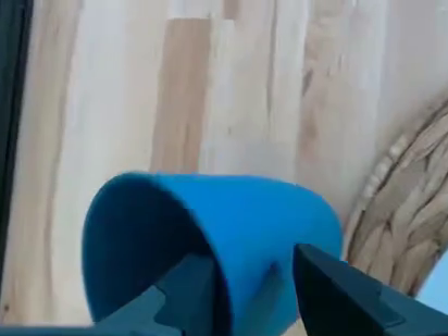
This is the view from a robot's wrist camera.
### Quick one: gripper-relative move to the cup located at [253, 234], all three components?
left by 0.3 centimetres, then up by 0.9 centimetres, then back by 0.1 centimetres

